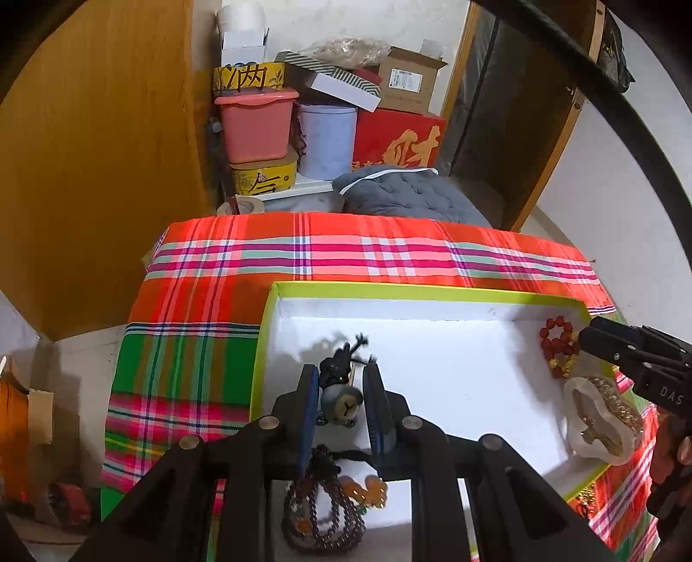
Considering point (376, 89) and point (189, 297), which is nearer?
point (189, 297)

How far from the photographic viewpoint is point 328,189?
79.5cm

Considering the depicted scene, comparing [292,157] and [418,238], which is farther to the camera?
[292,157]

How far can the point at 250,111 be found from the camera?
51.6cm

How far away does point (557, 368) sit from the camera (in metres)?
0.161

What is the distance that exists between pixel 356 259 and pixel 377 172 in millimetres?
656

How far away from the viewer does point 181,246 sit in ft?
0.657

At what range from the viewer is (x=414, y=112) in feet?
2.578

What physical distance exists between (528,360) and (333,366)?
16.0 centimetres

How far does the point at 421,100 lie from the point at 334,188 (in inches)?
19.87

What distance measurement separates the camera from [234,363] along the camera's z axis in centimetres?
14.8

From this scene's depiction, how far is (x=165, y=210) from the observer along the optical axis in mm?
435

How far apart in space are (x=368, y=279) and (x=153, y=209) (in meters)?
0.493

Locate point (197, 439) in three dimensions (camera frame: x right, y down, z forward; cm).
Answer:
(-4.4, 4.2, 6.4)

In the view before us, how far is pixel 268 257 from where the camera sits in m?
0.201

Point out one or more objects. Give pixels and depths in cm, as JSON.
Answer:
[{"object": "grey bead pendant", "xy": [345, 400], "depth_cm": 11.2}, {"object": "green-rimmed box", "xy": [433, 292], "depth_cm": 16.4}, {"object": "black charm", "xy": [342, 359], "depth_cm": 13.0}]

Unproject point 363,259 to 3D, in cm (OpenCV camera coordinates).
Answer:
(1.6, -3.5, 21.3)

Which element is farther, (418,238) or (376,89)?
(376,89)
